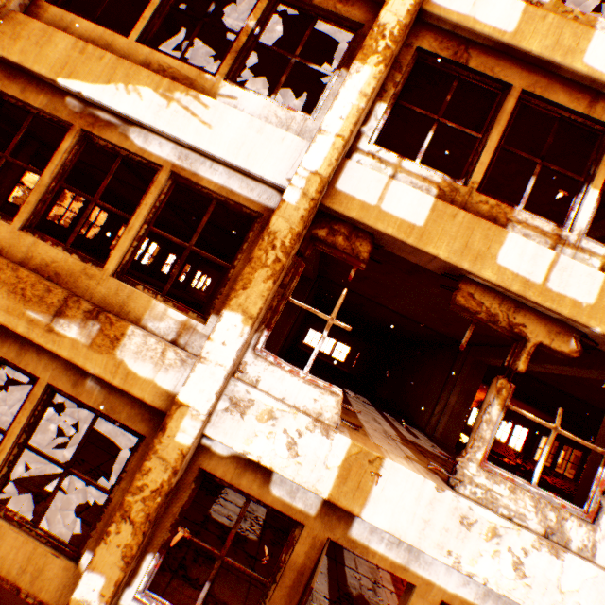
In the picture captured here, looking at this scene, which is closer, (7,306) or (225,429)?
(225,429)

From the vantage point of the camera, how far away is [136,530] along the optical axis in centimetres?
312

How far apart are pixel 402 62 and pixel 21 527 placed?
741 centimetres

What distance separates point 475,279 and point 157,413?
4.10 meters

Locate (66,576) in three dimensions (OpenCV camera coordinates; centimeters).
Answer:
(-262, 304, 336)

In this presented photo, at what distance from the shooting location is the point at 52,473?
16.4ft

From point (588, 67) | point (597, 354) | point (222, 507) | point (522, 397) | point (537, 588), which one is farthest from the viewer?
point (522, 397)

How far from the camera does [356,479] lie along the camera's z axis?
10.8 feet

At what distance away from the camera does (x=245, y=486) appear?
135 inches

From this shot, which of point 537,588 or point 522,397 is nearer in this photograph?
point 537,588

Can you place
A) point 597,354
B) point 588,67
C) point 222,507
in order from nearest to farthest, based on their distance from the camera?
point 588,67
point 597,354
point 222,507

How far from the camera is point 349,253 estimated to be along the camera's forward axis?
378 cm

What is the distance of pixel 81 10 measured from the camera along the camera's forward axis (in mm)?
7574

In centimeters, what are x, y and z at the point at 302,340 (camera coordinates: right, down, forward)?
(-4, 357, 2823)

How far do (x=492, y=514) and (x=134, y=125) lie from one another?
635 cm

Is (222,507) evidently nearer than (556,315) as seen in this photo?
No

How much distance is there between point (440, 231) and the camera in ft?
11.9

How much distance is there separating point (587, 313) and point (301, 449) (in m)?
3.62

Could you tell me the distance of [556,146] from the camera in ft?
16.9

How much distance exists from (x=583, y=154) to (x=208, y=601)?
8992 mm

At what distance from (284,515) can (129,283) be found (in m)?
3.34

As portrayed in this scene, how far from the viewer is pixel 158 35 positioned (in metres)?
7.13

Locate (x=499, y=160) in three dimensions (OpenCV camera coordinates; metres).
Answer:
(3.87, -2.79, 5.94)
